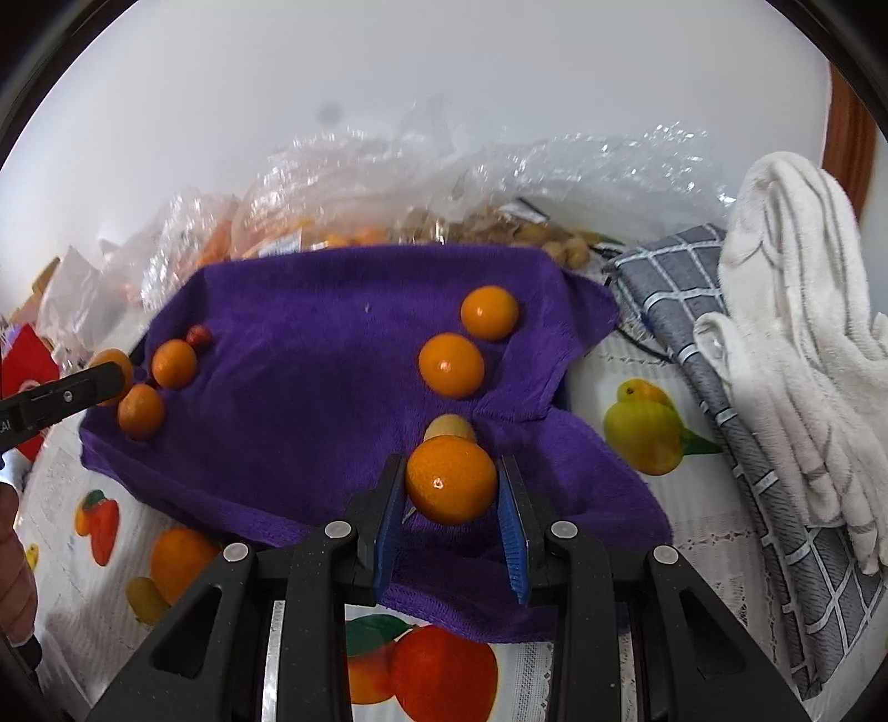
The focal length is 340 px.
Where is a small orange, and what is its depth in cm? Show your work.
Location: (451, 364)
Edges: (423, 346), (480, 385)
Size in the image = √((480 - 423)² + (385 - 346)²) = 69 px
Actual size ≈ 3.5 cm
Depth = focal length × actual size / size in the image = 340 × 3.5 / 69 = 17.2 cm
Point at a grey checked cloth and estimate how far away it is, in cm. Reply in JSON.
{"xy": [667, 279], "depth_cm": 19.0}
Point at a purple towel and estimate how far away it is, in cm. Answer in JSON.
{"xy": [306, 389], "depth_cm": 19.4}
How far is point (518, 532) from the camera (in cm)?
7.9
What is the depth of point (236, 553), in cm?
6.2
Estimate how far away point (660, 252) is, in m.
0.204
